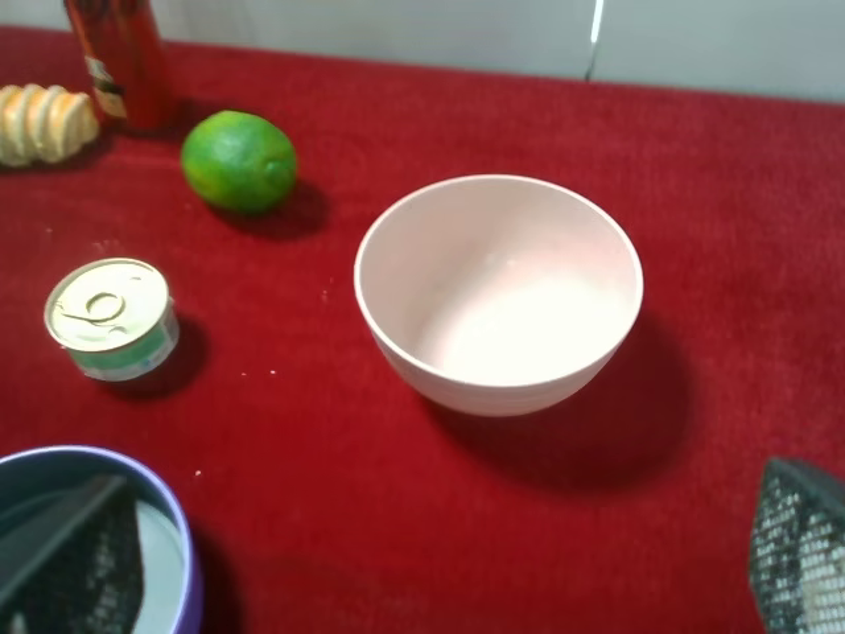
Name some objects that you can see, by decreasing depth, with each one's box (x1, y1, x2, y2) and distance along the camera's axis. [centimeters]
spiral bread roll: [0, 85, 99, 166]; 56.6 cm
red can: [65, 0, 178, 131]; 54.9 cm
green lime: [181, 111, 297, 214]; 50.2 cm
white bowl: [354, 174, 643, 416]; 48.5 cm
small tin can: [45, 258, 180, 382]; 44.6 cm

